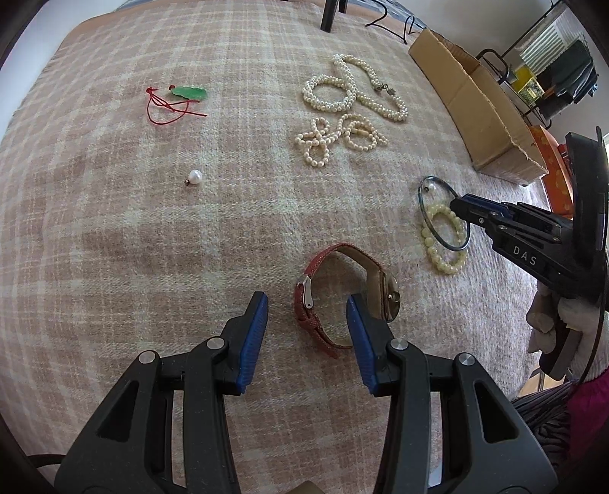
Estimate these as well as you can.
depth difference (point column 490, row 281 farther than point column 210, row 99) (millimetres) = 29
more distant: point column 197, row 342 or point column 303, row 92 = point column 303, row 92
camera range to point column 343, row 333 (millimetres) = 132
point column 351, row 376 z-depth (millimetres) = 126
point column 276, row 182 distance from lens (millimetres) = 144
